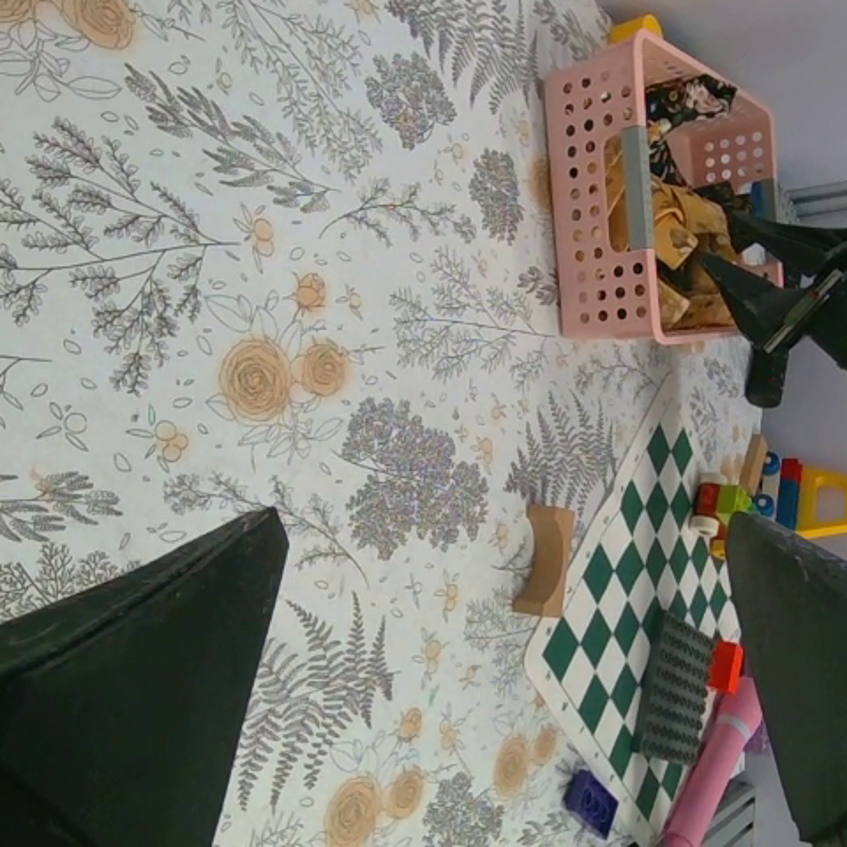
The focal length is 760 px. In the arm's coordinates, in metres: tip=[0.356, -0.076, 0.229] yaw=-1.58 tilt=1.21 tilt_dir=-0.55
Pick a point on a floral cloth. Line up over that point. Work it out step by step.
Floral cloth: pixel (166, 216)
Where the gripper would land: (27, 500)
Gap right in the picture ≈ 0.048 m
Gap up in the picture ≈ 0.119 m
Picture right, in the arm's axes = (cos(yaw), sin(yaw)) = (cos(-1.58), sin(-1.58)) = (-0.009, -1.000)
Picture up, in the arm's axes = (-sin(yaw), cos(yaw)) = (1.000, -0.009)
Move = gap right × picture right + gap up × picture up = 0.048 × (-0.009, -1.000) + 0.119 × (1.000, -0.009) = (0.119, -0.049) m
Target = tip + move = (0.356, -0.076) + (0.119, -0.049) = (0.475, -0.125) m
Length of the move = √(0.119² + (-0.049)²) = 0.129 m
Lined up before moving (within 0.02 m)? 0.129 ≥ 0.02, so no
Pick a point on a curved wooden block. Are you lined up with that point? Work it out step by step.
Curved wooden block: pixel (540, 600)
Where the gripper would land: (27, 500)
Gap right in the picture ≈ 0.320 m
Gap up in the picture ≈ -0.076 m
Picture right, in the arm's axes = (cos(yaw), sin(yaw)) = (cos(-1.58), sin(-1.58)) = (-0.009, -1.000)
Picture up, in the arm's axes = (-sin(yaw), cos(yaw)) = (1.000, -0.009)
Move = gap right × picture right + gap up × picture up = 0.320 × (-0.009, -1.000) + (-0.076) × (1.000, -0.009) = (-0.079, -0.319) m
Target = tip + move = (0.356, -0.076) + (-0.079, -0.319) = (0.277, -0.395) m
Length of the move = √((-0.079)² + (-0.319)²) = 0.329 m
Lined up (within 0.02 m)? 0.329 ≥ 0.02, so no
